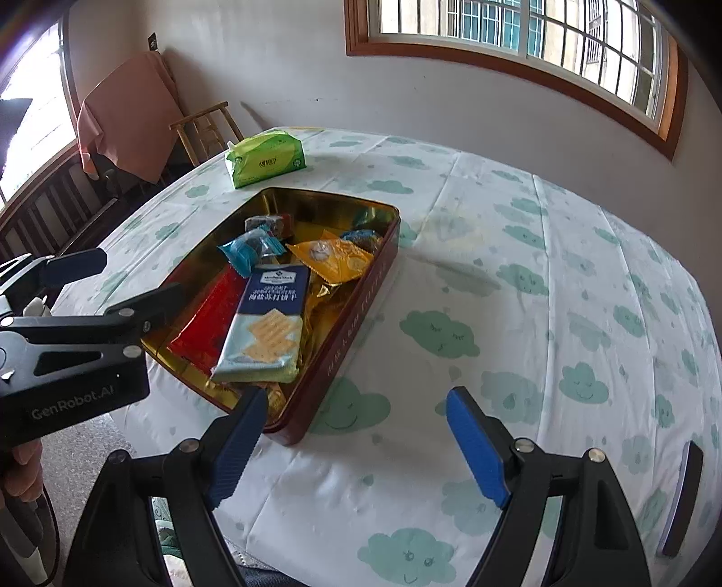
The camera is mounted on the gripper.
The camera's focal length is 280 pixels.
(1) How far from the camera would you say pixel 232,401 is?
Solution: The camera is 19.7 centimetres from pixel 232,401.
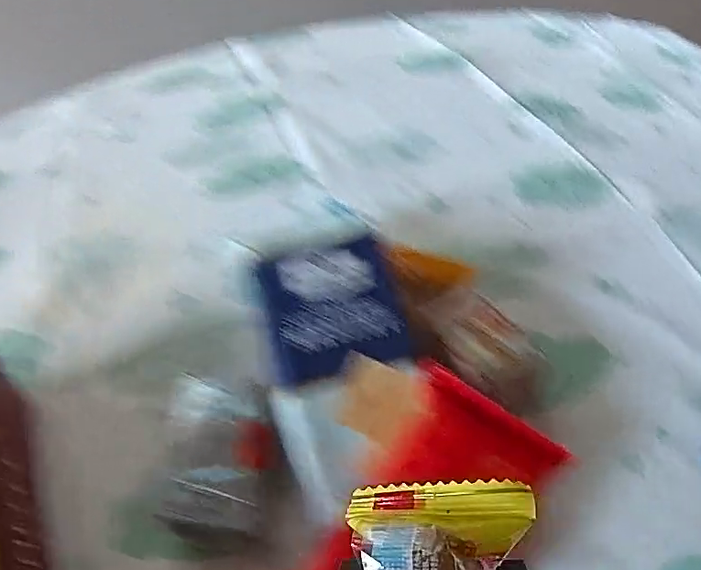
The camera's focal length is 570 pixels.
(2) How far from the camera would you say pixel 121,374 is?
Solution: The camera is 24.9 centimetres from pixel 121,374.
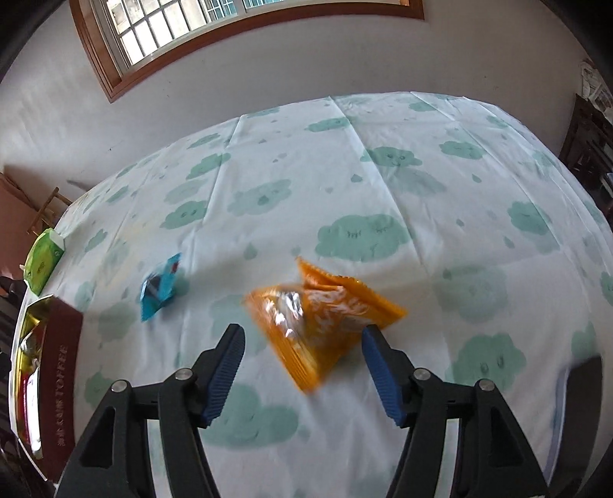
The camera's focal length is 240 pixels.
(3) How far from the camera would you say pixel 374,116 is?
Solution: The camera is 28.4 centimetres from pixel 374,116.
